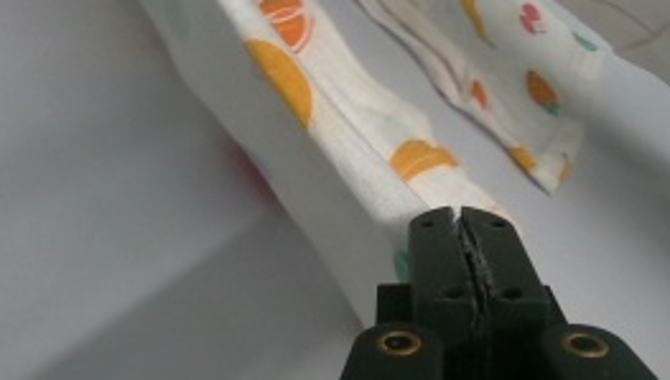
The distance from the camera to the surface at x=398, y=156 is 21.3 centimetres.
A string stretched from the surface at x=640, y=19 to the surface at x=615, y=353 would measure 19.5 centimetres.
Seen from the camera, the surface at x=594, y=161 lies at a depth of 28.3 centimetres.
